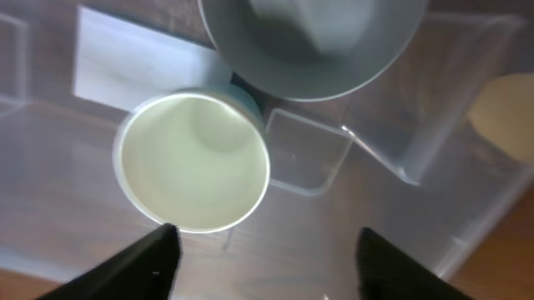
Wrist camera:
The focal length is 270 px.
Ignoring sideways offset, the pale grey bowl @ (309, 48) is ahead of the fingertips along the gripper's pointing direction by 6.0 in.
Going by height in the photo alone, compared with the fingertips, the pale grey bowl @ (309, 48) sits higher.
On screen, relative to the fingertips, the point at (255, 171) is higher.
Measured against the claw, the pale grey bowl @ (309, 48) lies right.
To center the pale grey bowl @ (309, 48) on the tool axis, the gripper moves 1.3 in to the right and 2.2 in up.
